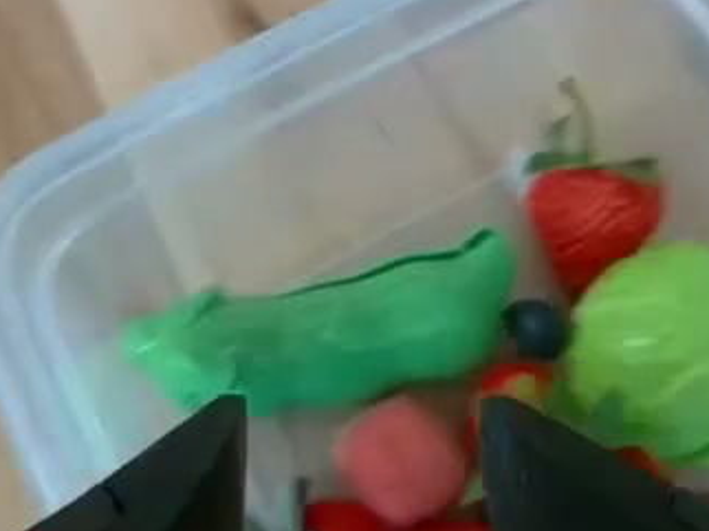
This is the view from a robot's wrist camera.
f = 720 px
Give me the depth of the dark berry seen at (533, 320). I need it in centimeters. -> 15.6
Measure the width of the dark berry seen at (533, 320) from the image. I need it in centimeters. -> 1.4
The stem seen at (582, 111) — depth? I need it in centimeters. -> 20.7
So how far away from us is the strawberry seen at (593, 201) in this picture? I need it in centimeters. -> 16.4
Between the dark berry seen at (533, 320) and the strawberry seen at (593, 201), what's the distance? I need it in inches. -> 1.3
